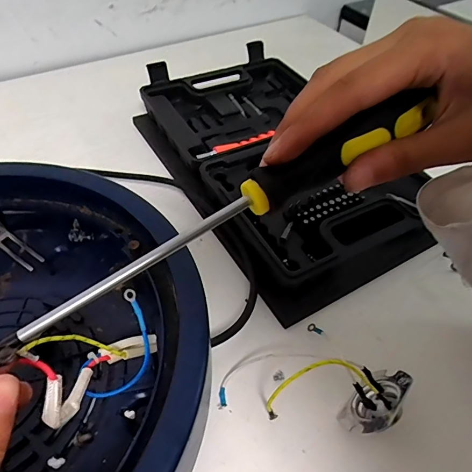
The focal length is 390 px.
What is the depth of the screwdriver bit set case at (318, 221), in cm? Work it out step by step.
Edges: (153, 62), (332, 302)
Physical size ≈ 35.1 cm
Size in the image = √((332 - 153)² + (302 - 62)²) = 299 px
Distance = focal length · physical size / size in the image = 390 · 35.1 / 299 = 45.8 cm
